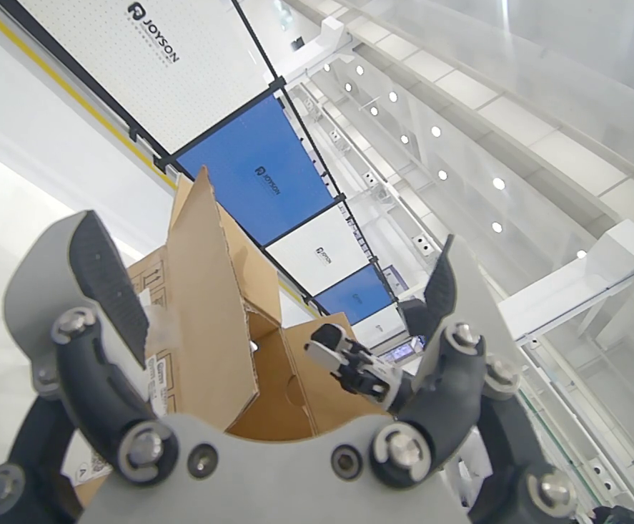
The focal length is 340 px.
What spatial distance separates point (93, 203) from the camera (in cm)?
156.9

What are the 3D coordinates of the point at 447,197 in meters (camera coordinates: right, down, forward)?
(2.607, -1.303, 7.050)

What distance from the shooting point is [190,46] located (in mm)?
1944

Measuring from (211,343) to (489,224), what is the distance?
7.119m

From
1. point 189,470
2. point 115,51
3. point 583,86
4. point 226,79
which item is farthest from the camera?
point 583,86

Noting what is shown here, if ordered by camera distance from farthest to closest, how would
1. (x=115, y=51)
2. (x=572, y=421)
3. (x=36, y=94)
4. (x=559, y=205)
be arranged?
(x=572, y=421)
(x=559, y=205)
(x=115, y=51)
(x=36, y=94)

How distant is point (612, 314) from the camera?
18.859ft

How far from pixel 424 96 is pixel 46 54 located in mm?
5980

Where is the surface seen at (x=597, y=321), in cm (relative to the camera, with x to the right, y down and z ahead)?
(467.6, 100.0, 614.1)

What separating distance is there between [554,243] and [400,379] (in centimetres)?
620.4

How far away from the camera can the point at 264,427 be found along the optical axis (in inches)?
21.82

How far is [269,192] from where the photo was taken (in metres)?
3.117

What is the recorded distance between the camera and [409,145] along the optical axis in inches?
283.09

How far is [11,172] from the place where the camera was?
1.310 feet

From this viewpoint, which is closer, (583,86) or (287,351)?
(287,351)

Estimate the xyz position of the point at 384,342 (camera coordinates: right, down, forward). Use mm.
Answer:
(1158, 1371, 6253)

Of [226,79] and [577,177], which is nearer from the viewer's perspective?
[226,79]

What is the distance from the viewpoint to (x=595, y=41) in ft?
11.825

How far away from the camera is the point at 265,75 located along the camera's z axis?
7.491ft

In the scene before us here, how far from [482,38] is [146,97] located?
16.147ft

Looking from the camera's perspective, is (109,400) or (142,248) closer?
(109,400)

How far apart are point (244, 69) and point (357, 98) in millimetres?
5818

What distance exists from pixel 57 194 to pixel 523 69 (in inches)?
221.61
